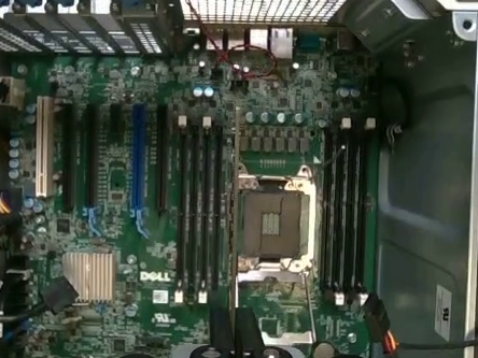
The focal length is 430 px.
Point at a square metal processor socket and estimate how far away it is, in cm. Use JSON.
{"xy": [271, 215], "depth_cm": 37.2}
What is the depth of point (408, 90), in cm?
31.9
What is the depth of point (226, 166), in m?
0.373
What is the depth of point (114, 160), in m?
0.376
